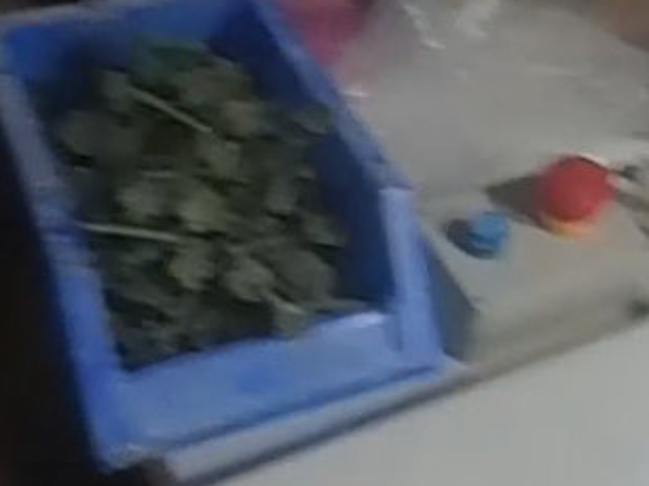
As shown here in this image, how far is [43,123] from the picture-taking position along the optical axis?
41.8 centimetres

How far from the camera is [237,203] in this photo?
0.43 meters

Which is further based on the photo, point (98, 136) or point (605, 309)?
point (605, 309)

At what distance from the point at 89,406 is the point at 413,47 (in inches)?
8.22

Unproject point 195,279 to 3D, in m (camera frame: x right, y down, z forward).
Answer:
(-0.043, 0.012, 0.407)

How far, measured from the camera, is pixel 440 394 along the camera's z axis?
16.61 inches

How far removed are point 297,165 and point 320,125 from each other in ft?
0.06

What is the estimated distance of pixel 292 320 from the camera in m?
0.41

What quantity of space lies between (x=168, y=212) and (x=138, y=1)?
11.8cm

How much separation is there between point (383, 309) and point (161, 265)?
0.08m

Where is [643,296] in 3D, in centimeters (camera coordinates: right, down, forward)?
(12.9, 2.2, 49.1)

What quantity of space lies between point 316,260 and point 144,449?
86 mm

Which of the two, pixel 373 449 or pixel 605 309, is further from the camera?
pixel 605 309

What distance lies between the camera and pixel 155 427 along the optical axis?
0.39 meters

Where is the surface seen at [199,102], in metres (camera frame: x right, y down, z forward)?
(-0.044, -0.050, 0.431)

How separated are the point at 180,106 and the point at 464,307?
0.411ft

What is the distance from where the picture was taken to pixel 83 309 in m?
0.38

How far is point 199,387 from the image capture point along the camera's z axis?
39.5 centimetres

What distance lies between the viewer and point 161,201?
1.322 ft

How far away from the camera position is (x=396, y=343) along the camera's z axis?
0.41 meters
